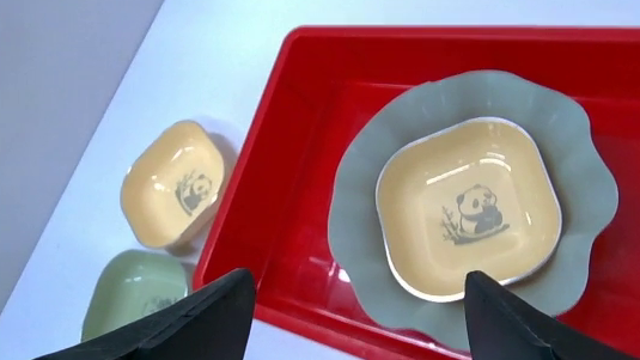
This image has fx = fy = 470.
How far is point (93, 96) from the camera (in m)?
0.682
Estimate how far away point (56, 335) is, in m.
0.595
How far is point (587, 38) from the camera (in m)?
0.352
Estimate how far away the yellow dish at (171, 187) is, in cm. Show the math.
Physical size ≈ 13.7 cm
Edge pixels: (133, 229), (215, 147)
Size in pixels = √((215 - 133)² + (229 - 147)²) = 116 px
Depth = focal length × physical size / size in pixels = 470 × 13.7 / 116 = 55.5 cm
